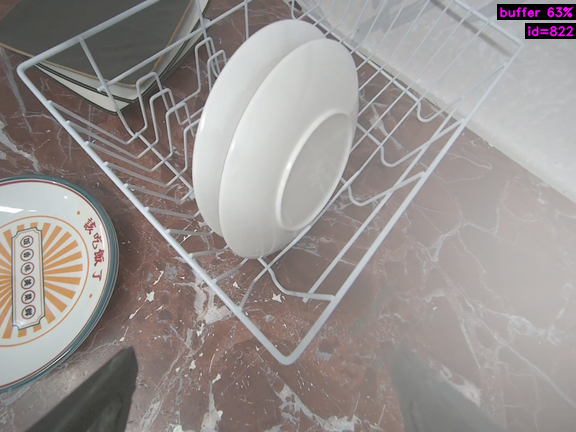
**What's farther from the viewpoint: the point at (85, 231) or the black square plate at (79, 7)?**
The black square plate at (79, 7) is the more distant one.

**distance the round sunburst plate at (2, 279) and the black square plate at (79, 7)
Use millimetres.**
Just about 344 millimetres.

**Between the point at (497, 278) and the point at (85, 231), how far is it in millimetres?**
Estimated: 513 millimetres.

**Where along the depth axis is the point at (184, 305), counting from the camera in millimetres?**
Around 280 millimetres.

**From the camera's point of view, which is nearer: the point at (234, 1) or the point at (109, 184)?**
The point at (109, 184), by the look of it.

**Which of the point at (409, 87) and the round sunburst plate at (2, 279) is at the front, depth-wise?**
The round sunburst plate at (2, 279) is nearer.

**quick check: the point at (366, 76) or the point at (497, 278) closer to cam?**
The point at (497, 278) is in front.

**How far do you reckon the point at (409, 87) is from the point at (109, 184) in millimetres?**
roughly 477 millimetres

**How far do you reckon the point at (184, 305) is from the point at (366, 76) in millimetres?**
About 434 millimetres.

